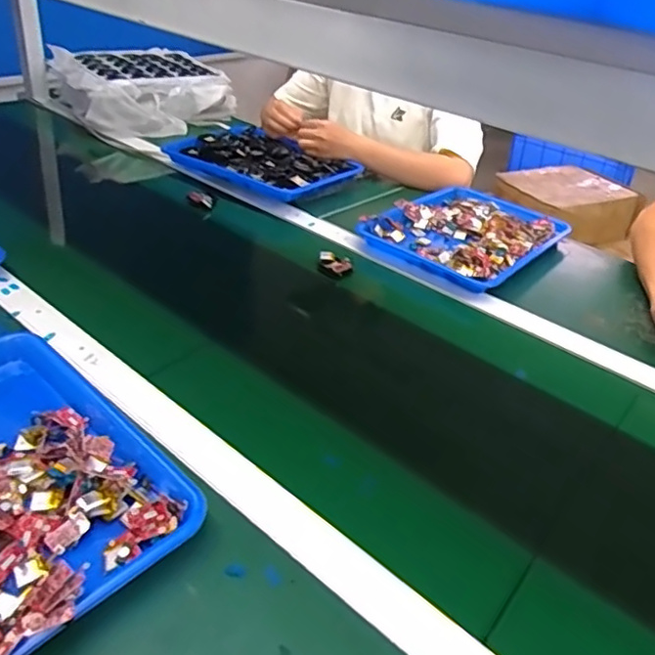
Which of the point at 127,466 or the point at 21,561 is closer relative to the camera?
the point at 21,561

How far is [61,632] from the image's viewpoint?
434mm

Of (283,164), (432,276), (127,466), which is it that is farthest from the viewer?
(283,164)

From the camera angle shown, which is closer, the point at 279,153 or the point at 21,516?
the point at 21,516

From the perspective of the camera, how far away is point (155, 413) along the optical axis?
64.3 cm

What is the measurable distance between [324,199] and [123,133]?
0.477m

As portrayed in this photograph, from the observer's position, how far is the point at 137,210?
1.747 meters

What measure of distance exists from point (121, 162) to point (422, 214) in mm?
664

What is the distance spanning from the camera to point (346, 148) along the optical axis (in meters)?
1.121

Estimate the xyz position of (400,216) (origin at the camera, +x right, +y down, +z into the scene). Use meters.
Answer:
(0.119, -0.184, 0.977)

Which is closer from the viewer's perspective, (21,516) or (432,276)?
(21,516)

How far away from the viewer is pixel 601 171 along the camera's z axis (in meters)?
2.556

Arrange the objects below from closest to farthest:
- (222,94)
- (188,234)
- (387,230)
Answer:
1. (387,230)
2. (222,94)
3. (188,234)

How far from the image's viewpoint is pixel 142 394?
0.654 metres

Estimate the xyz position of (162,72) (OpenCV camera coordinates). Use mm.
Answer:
(-363, -565, 1317)

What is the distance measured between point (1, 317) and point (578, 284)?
0.776 metres

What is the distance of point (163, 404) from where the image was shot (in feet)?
2.163

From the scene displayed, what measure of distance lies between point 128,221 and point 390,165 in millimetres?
928

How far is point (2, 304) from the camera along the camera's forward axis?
0.764 meters

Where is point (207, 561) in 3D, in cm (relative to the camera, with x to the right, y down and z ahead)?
(-8.8, 17.2, 49.2)

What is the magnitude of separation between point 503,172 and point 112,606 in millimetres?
2307

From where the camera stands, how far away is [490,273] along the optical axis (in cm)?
84.3

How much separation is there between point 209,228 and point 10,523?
161.4cm
